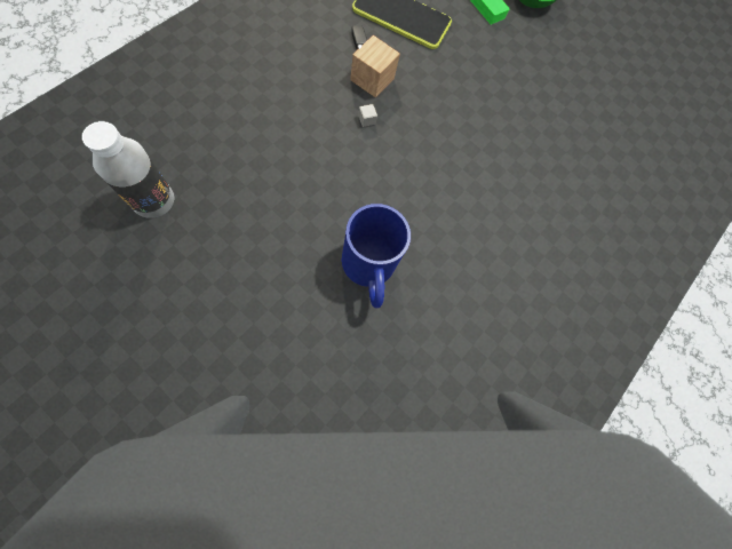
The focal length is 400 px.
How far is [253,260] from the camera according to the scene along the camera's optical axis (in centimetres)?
48.1

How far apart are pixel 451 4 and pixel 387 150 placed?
1.001 ft

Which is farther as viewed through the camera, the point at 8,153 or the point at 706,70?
the point at 706,70

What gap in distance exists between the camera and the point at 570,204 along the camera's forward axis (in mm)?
557

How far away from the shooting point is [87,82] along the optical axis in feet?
1.732

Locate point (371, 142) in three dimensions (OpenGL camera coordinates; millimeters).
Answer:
(7, 182, -550)

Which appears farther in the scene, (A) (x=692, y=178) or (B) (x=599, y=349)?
(A) (x=692, y=178)

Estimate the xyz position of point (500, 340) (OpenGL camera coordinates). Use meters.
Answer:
(0.164, -0.080, -0.486)

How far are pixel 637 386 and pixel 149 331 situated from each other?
1412 millimetres

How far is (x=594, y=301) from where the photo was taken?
0.516 m

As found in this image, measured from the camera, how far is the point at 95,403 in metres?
0.416

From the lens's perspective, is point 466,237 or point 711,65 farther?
point 711,65

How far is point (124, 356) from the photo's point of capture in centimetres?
43.3

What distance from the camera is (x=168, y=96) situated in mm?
536

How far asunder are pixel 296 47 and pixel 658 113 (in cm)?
56.7

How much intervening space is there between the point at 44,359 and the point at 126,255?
135 mm

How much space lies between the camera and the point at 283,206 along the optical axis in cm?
50.7

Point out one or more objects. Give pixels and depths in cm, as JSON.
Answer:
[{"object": "cube", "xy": [367, 116], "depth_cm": 53.9}, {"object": "phone", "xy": [406, 20], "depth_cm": 61.5}, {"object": "bottle", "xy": [128, 170], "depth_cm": 39.8}, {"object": "block", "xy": [374, 65], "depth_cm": 53.3}, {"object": "mug", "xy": [374, 243], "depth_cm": 50.1}, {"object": "plug", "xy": [358, 36], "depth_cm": 59.1}]
